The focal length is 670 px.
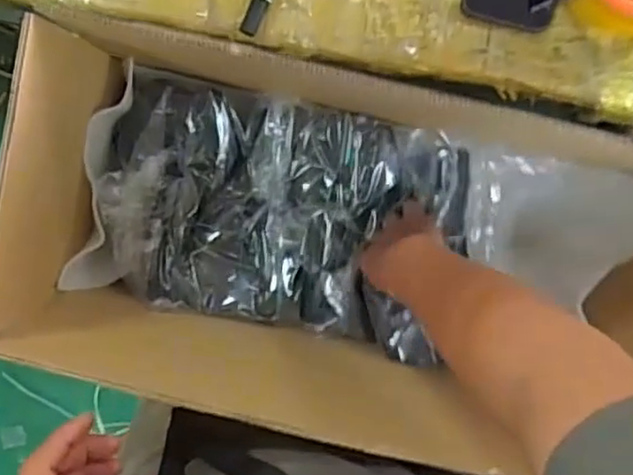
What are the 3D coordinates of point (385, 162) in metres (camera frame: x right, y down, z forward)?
(0.073, -0.082, 0.736)

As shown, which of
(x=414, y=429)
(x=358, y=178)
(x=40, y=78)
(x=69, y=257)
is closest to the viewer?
(x=40, y=78)

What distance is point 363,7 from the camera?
60.0 cm

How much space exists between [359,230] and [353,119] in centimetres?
12.1

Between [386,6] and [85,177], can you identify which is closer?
[386,6]

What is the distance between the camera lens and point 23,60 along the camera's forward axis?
469 millimetres

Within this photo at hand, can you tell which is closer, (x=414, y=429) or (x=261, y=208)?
(x=414, y=429)

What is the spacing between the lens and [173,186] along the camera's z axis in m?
0.719

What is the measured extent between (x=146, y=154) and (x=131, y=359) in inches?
8.75

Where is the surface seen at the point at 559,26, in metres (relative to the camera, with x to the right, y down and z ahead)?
(0.216, -0.190, 0.621)

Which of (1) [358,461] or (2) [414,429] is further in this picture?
(2) [414,429]

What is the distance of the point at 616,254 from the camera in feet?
2.367

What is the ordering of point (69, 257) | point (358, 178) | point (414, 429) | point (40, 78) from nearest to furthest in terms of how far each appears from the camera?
point (40, 78)
point (414, 429)
point (69, 257)
point (358, 178)

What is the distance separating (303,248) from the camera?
748 mm

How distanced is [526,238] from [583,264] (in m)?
0.063

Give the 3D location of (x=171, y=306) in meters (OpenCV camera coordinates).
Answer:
(-0.156, 0.074, 0.706)

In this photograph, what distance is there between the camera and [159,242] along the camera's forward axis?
71.8cm

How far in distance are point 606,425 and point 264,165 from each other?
47.9cm

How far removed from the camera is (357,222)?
747mm

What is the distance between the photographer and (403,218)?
746 mm

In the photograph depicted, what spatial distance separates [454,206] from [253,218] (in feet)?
0.705

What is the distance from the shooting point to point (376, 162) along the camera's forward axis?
73.3cm

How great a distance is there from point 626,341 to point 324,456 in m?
0.297
